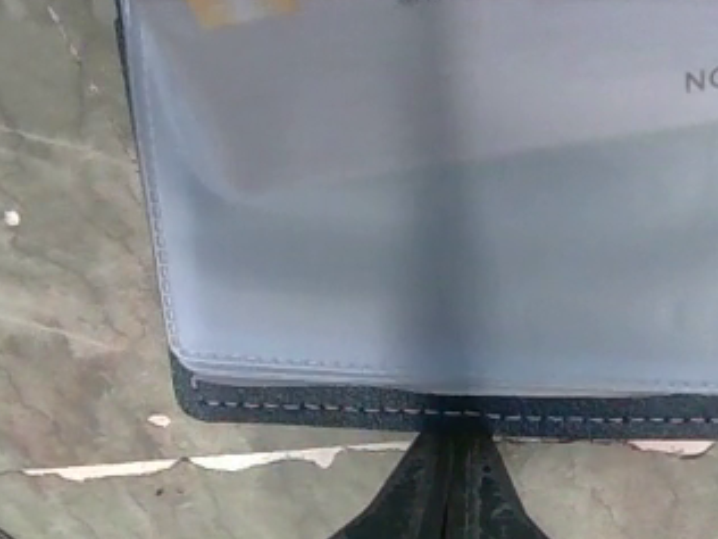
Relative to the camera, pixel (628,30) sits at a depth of 11 centimetres.
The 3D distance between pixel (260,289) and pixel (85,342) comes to 3 centimetres.
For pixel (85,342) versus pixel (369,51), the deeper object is pixel (85,342).
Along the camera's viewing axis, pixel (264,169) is 12 centimetres out.
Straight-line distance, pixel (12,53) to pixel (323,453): 7 centimetres.
